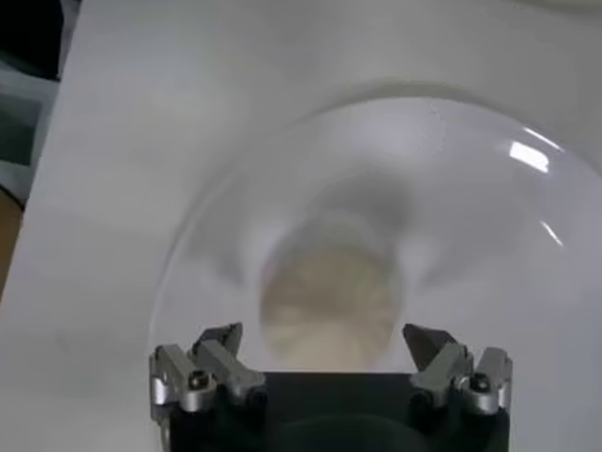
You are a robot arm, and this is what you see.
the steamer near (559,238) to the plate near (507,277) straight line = 4 centimetres
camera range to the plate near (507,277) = 27 centimetres
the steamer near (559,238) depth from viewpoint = 27 centimetres
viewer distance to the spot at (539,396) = 26 centimetres
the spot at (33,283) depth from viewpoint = 27 centimetres
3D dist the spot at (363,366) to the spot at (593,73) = 25 centimetres
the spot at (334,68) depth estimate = 29 centimetres
